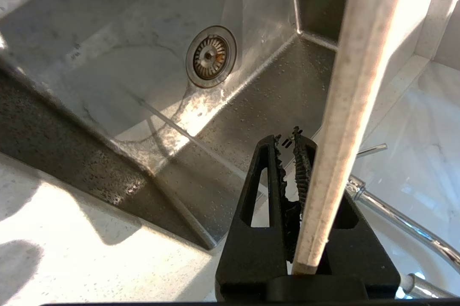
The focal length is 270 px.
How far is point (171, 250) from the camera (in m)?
0.344
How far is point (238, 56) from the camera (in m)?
0.565
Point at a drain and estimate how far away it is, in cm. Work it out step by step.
Pixel: (212, 48)
Edges: (202, 87), (219, 26)
Apparent span = √((219 - 202)² + (87 - 26)²) = 63 px
Actual span ≈ 11.7 cm
Depth = focal length × actual span / apparent span = 270 × 11.7 / 63 = 50.1 cm
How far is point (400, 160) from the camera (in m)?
0.573
